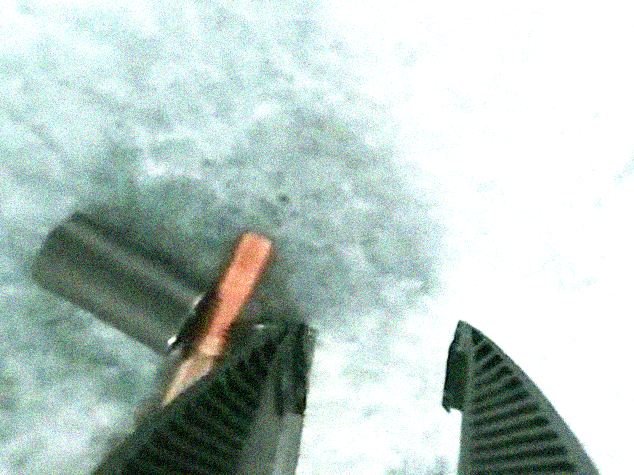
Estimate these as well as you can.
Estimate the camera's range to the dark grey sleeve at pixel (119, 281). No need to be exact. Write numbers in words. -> Twelve centimetres
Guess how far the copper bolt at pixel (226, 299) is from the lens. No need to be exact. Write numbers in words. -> Thirteen centimetres
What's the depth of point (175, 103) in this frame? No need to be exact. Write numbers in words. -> Fourteen centimetres
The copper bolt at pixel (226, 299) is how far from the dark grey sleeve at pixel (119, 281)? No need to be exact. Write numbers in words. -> Two centimetres
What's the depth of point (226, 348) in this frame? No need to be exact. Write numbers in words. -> Thirteen centimetres
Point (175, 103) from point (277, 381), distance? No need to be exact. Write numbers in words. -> Seven centimetres
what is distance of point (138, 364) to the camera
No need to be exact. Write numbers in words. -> Thirteen centimetres
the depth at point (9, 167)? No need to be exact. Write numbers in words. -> Thirteen centimetres
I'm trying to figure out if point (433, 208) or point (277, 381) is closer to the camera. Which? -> Point (277, 381)
